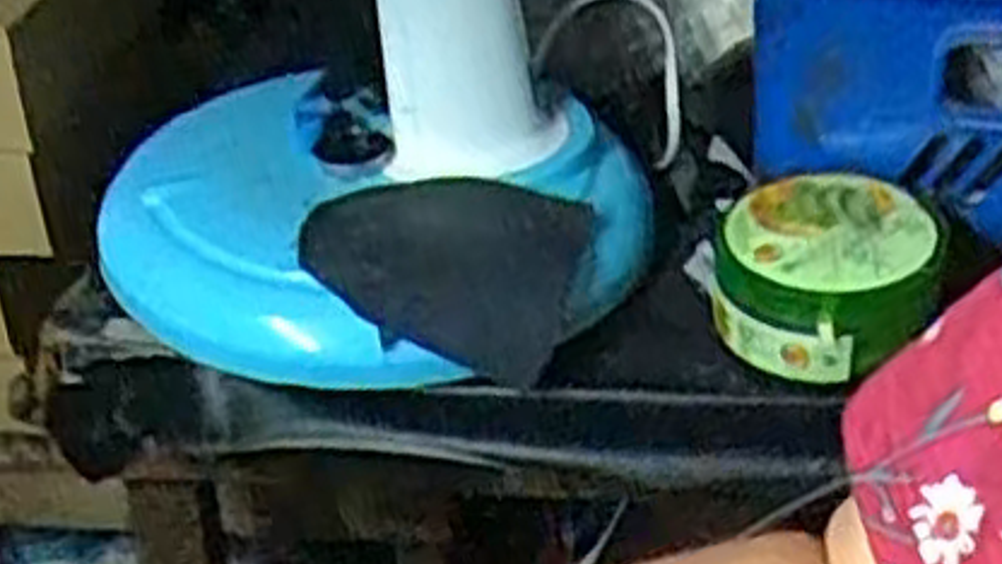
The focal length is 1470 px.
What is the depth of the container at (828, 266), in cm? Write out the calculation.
Edge pixels: (707, 285), (943, 285)
Actual span ~ 11.2 cm
Span in the image = 943 - 707 = 236 px
Depth = focal length * actual span / span in the image = 1470 * 11.2 / 236 = 69.8 cm
